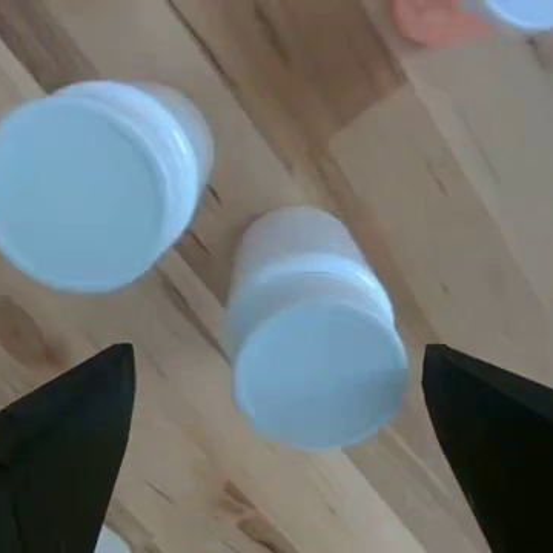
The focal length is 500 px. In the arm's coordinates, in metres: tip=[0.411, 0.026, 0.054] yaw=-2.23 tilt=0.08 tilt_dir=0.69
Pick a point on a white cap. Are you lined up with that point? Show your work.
White cap: at (88, 183)
Going straight down, the gripper lands at: (286, 363)
Gap right in the picture ~ -0.035 m
Gap up in the picture ~ 0.041 m
Picture right, in the arm's axes = (cos(yaw), sin(yaw)) = (cos(-2.23), sin(-2.23)) = (-0.612, -0.790)
Picture up, in the arm's axes = (-sin(yaw), cos(yaw)) = (0.790, -0.612)
Move = gap right * picture right + gap up * picture up = -0.035 * (-0.612, -0.790) + 0.041 * (0.790, -0.612) = (0.054, 0.003) m
Goal = tip + move = (0.411, 0.026) + (0.054, 0.003) = (0.465, 0.029) m
Distance to move = sqrt(0.054**2 + 0.003**2) = 0.054 m
Lined up (within 0.02 m)? 0.054 >= 0.02, so no
